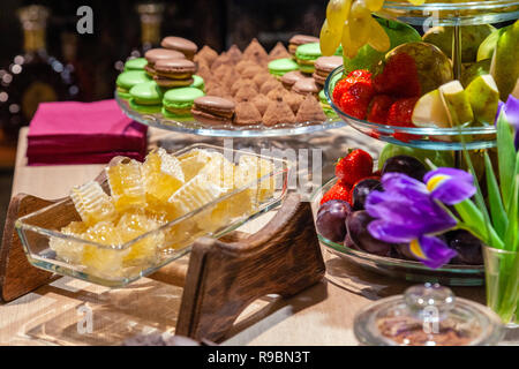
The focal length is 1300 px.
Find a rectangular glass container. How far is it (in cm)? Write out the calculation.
Pixel: (151, 241)
Edge pixels: (31, 262), (285, 190)
Span in pixels = √((285 - 31)² + (262 - 190)²) = 264 px
Physical span ≈ 23.8 cm
Distance = focal length × physical span / span in pixels = 1300 × 23.8 / 264 = 117.2 cm
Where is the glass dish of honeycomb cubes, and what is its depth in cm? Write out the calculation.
Pixel: (151, 211)
Edge pixels: (27, 253), (290, 165)
Span in pixels = √((290 - 27)² + (253 - 165)²) = 277 px
Physical span ≈ 25.5 cm
Distance = focal length × physical span / span in pixels = 1300 × 25.5 / 277 = 119.7 cm
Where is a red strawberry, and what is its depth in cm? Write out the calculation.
Pixel: (398, 77)
Edge pixels: (375, 87), (416, 69)
Span in pixels = √((416 - 375)² + (87 - 69)²) = 45 px
Physical span ≈ 4.3 cm
Distance = focal length × physical span / span in pixels = 1300 × 4.3 / 45 = 124.2 cm
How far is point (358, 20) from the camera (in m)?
1.223
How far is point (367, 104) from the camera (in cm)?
126.8
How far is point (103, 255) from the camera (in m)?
1.122
